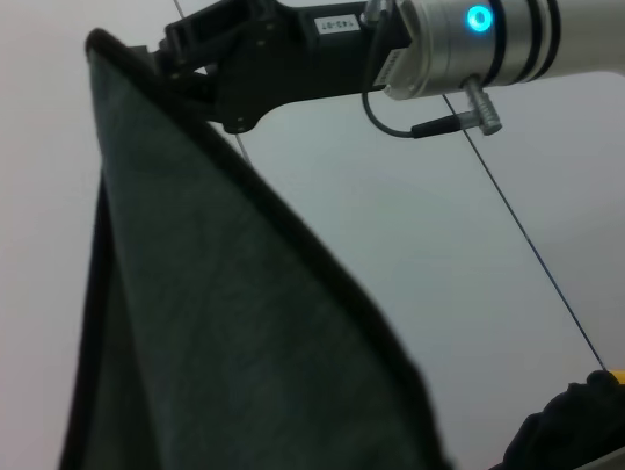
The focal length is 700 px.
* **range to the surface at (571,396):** 53 cm
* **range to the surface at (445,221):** 72 cm
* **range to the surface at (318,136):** 68 cm
